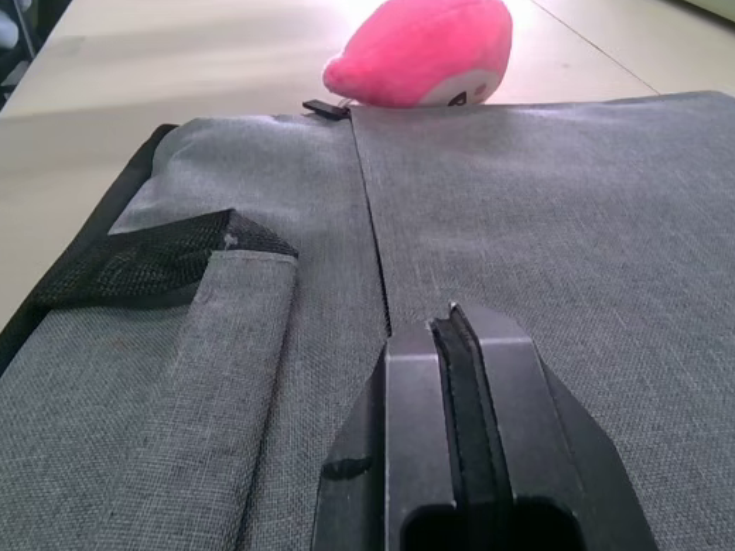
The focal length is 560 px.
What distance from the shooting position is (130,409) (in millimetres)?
111

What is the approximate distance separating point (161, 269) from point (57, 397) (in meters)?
0.038

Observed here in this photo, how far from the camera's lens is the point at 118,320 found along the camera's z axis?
13.4cm

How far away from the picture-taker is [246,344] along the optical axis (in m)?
0.128

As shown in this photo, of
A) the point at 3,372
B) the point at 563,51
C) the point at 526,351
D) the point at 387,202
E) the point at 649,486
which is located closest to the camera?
the point at 526,351

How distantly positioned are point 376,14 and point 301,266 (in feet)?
0.474

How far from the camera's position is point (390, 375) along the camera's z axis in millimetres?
72

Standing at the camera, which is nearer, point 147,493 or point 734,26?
point 147,493

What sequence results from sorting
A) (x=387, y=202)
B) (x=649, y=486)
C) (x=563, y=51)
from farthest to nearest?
(x=563, y=51) → (x=387, y=202) → (x=649, y=486)

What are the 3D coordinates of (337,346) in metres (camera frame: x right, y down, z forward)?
(-0.007, 0.016, 0.131)

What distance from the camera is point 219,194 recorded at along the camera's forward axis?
198 mm

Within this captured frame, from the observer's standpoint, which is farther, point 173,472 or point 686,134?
point 686,134

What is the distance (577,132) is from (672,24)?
9.98 inches

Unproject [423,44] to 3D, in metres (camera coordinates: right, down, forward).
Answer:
(0.024, -0.099, 0.237)

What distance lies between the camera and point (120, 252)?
0.489ft

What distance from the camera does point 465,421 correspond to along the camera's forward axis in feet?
0.201

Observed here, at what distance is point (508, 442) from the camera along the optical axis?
6.0cm

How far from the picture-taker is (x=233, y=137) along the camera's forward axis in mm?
236

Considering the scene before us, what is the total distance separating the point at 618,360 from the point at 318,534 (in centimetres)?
8.4

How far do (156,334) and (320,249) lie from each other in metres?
0.053

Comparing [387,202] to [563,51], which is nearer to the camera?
[387,202]

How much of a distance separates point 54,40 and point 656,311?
17.53 inches

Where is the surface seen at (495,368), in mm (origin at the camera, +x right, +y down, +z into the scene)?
(16, 12, 70)
